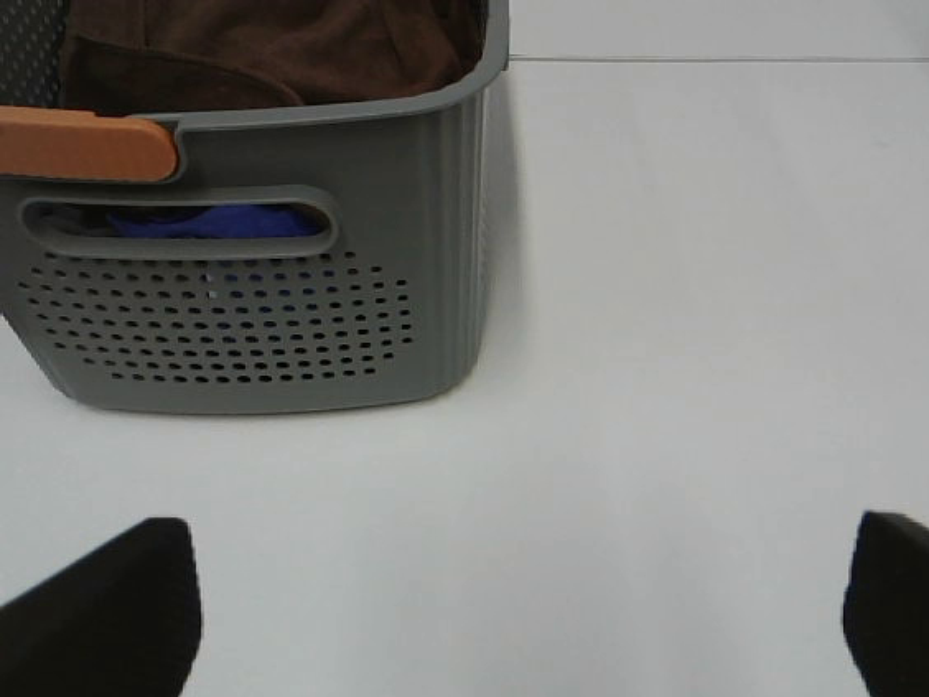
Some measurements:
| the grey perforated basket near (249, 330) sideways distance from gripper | left: 0.124 meters |
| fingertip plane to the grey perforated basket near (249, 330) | 0.261 meters |
